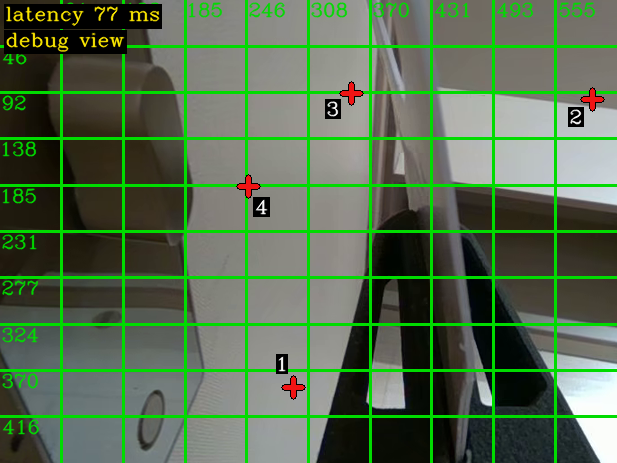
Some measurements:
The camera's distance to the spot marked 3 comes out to seventy-four centimetres.
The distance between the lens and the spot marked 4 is thirty-four centimetres.
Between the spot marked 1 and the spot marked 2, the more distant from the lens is the spot marked 2.
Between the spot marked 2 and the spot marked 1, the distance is one hundred twenty-six centimetres.
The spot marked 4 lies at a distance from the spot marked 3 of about forty-four centimetres.
